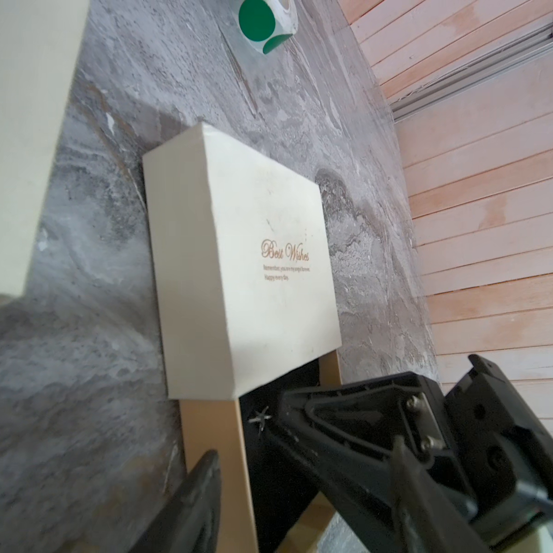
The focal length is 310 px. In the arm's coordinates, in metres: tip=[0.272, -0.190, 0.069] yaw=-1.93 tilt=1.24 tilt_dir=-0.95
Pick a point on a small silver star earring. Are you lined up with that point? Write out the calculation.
Small silver star earring: pixel (260, 418)
Spot straight below the gripper: (247, 456)
Offset right in the picture ≈ 0.021 m
Offset up in the picture ≈ 0.012 m
Picture right, in the arm's axes = (cos(yaw), sin(yaw)) = (cos(-1.93), sin(-1.93)) = (-0.352, -0.936)
Picture up, in the arm's axes = (-sin(yaw), cos(yaw)) = (0.936, -0.352)
Move = offset right · picture right + offset up · picture up = 0.021 · (-0.352, -0.936) + 0.012 · (0.936, -0.352) = (0.004, -0.024) m
Target = tip + move = (0.272, -0.190) + (0.004, -0.024) = (0.276, -0.214) m
Distance to move = √(0.004² + (-0.024)²) = 0.024 m
Lined up (within 0.02 m)? 0.024 ≥ 0.02, so no
